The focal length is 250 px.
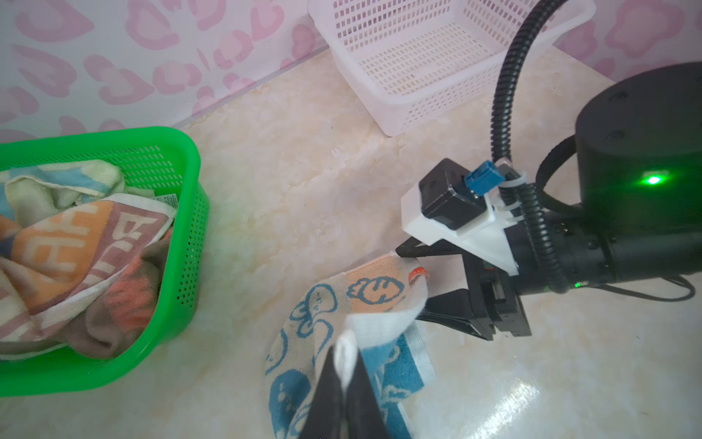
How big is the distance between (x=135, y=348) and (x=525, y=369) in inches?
15.16

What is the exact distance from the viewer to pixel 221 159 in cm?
40.8

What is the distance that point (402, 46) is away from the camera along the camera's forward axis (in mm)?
479

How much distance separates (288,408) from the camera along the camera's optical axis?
0.246 m

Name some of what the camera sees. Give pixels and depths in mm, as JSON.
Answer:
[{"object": "rabbit towel", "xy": [323, 307], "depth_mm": 271}]

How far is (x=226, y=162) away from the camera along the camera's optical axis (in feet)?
1.329

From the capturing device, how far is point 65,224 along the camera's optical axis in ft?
0.878

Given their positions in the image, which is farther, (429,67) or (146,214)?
(429,67)

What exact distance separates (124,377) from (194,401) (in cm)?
9.3

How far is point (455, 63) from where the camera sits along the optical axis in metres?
0.451

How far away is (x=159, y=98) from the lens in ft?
1.397

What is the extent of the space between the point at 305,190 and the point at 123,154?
0.239m

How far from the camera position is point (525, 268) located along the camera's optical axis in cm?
18.2

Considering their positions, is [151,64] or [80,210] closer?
[80,210]

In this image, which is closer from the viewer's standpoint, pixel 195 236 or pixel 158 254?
pixel 158 254

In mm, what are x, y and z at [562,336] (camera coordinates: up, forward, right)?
(-124, 278, 250)

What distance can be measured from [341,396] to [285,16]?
55.8 centimetres

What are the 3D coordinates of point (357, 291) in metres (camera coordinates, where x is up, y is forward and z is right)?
(-0.076, 0.275, 0.017)
